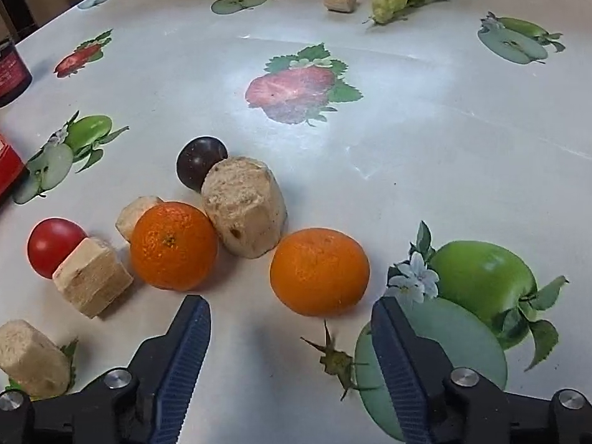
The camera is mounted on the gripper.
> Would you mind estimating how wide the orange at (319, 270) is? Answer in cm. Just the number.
3.5
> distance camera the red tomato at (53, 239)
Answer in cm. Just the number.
15.8
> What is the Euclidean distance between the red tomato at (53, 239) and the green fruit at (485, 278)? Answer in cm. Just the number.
19.6
